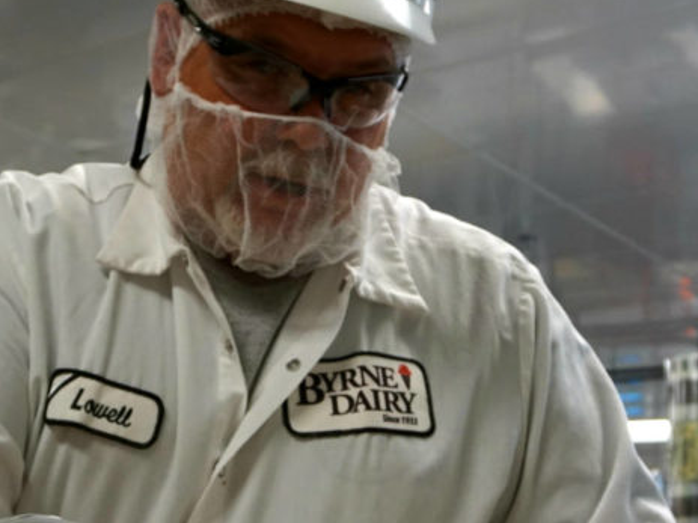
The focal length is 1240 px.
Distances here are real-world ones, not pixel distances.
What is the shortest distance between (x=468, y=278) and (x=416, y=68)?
3367 mm

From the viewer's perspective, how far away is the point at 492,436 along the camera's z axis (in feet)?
5.70

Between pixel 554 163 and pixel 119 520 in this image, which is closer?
pixel 119 520

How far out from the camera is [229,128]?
5.49ft

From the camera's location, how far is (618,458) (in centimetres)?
171

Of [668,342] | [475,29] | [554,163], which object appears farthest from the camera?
[668,342]

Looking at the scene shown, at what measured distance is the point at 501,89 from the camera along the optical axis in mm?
5342

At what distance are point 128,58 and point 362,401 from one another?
3.80 meters

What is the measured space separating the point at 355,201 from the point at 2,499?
0.63 m

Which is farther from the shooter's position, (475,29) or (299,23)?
(475,29)

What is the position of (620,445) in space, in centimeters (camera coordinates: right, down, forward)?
(38, 26, 175)

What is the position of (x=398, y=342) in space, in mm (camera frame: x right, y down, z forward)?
(70, 117, 1782)

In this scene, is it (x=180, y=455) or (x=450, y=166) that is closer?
(x=180, y=455)

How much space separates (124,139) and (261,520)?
4.69 meters

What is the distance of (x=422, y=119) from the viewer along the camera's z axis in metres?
5.68

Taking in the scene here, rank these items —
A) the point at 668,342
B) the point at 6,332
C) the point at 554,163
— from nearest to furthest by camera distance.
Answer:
the point at 6,332 → the point at 554,163 → the point at 668,342

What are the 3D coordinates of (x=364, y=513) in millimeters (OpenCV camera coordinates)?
(20, 334, 1630)

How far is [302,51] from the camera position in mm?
1663

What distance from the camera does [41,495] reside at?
62.0 inches

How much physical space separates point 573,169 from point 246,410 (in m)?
4.66

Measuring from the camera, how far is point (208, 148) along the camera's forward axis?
1.69 metres

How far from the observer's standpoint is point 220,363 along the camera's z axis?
1.66 metres

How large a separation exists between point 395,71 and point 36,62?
12.8ft
